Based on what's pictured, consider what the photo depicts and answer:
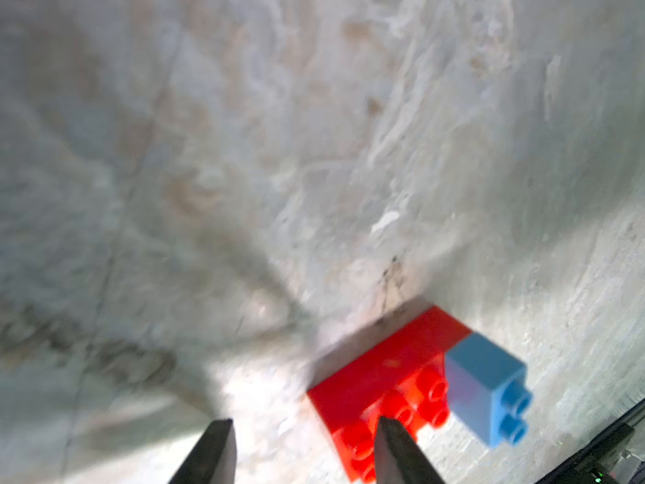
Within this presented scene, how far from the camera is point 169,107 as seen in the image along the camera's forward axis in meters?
0.07

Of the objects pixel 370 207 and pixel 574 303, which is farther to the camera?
pixel 574 303

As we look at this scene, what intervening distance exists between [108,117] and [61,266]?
0.03 m

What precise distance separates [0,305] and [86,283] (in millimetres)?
16

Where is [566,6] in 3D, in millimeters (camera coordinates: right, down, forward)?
(80, -73, 111)

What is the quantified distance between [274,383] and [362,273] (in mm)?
47

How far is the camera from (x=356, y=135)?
0.291 ft

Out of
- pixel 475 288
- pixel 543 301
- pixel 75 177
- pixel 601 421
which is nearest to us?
pixel 75 177

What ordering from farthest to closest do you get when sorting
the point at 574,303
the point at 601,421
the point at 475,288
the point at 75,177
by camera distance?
the point at 601,421 > the point at 574,303 > the point at 475,288 > the point at 75,177

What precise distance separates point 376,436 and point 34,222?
0.10 metres

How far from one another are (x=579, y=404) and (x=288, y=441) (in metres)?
0.29

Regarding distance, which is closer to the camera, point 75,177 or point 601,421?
point 75,177

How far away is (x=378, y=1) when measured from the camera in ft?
0.26

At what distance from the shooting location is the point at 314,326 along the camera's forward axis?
0.10 m

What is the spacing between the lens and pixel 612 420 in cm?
35.0

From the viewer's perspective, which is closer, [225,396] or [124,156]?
[124,156]

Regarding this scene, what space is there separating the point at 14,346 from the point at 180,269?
1.50 inches

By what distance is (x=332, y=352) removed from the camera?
111 mm

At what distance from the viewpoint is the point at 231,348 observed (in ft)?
0.30

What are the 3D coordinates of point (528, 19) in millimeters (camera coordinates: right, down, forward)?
(65, -65, 106)

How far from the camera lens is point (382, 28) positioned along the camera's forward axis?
83mm

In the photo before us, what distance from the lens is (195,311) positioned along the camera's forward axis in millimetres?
81

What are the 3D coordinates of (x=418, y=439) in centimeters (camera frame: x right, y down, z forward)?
(5.1, 9.9, 16.3)
